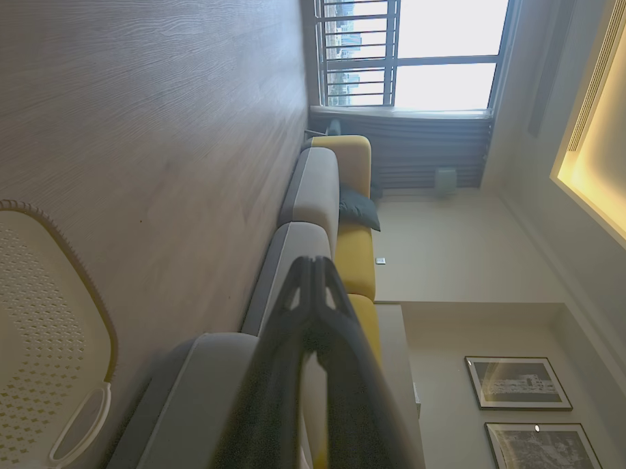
Input: Which is farther from the spot the photo was taken from, point column 44, row 88 or the basket at column 18, row 310? Reply in plain English.
Output: Point column 44, row 88 is deeper.
Input: From this vantage point, how far off is point column 187, row 130? In m, please. Reply in plain English.
Output: I'd estimate 1.02 metres.
Input: Give me the depth of point column 432, row 275. In m, please. Reply in plain English.
Output: About 2.93 metres.
Input: From the camera's point of view, which is nearer: point column 319, row 61 or point column 433, row 424? Reply in plain English.
Output: Point column 433, row 424, I think.
Input: Give an estimate of the distance between point column 319, row 61 and the basket at column 18, row 310. In m, please. Reply in plain English.
Output: I get 3.68 metres.
Input: From the camera, how far is point column 597, row 220? In m, please. Reply in plain English.
Output: It's about 2.70 metres away.
Input: Would you say point column 273, row 247 sits under 0.8 metres away from the camera?
Output: no
Input: Estimate, in the real 3D scene, the distance from point column 432, row 275 to point column 187, row 130. In m, please. Reply in plain English.
Output: Approximately 2.48 metres.
